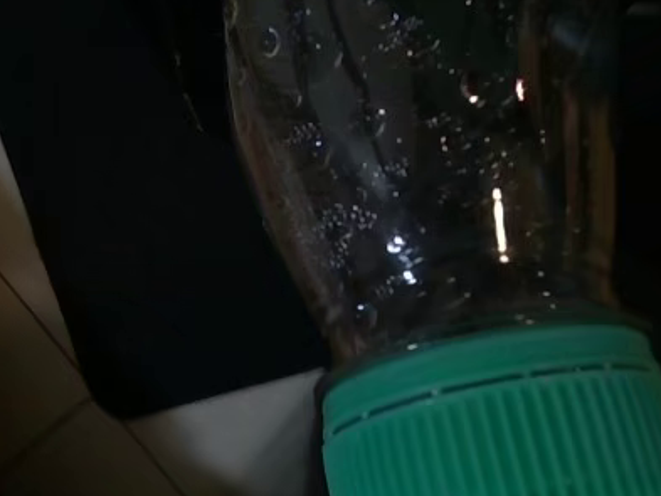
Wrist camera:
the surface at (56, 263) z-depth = 29.3 in
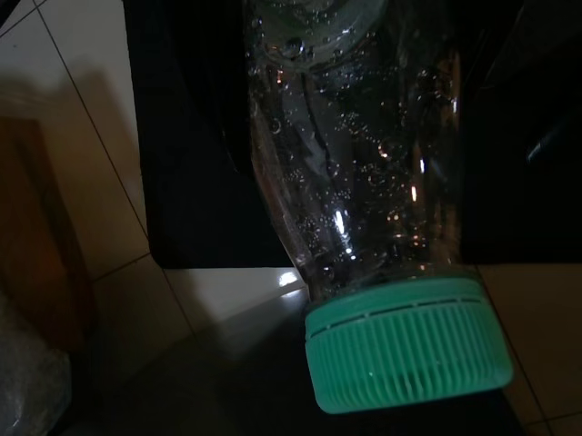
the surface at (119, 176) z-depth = 31.7 in
